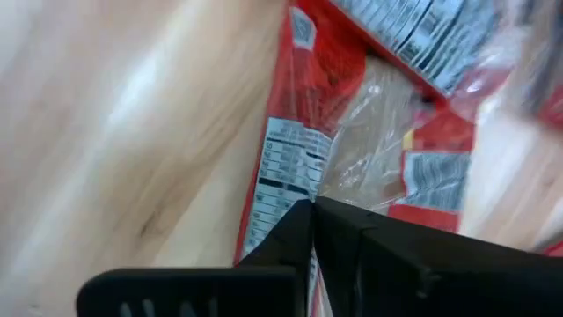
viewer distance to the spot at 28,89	10 centimeters
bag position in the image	286,167
